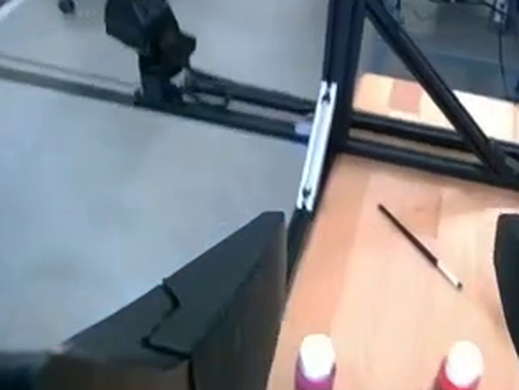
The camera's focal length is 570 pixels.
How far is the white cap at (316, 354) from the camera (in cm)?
42.1
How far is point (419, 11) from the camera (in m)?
2.265
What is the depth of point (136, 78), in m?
2.185
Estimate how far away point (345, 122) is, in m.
0.734
